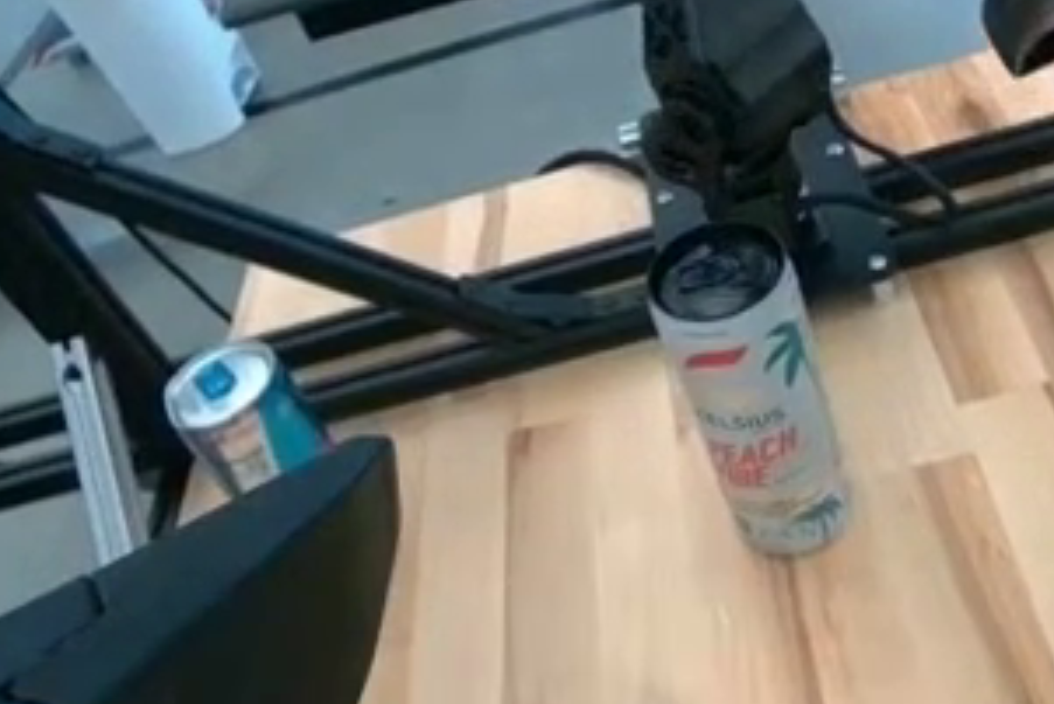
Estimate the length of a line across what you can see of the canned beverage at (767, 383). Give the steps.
True size ≈ 5.2 cm
Edge pixels: (695, 413), (818, 363)
Size in pixels = sqrt((818 - 695)^2 + (413 - 363)^2) = 133 px
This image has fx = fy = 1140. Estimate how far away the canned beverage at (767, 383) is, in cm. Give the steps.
Distance = focal length * true size / size in pixels = 1140 * 5.2 / 133 = 44.6 cm
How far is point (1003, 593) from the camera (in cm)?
47.1
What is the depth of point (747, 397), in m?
0.44
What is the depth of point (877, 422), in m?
0.55
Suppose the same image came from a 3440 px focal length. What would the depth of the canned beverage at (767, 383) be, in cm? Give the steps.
Distance = focal length * true size / size in pixels = 3440 * 5.2 / 133 = 134.5 cm
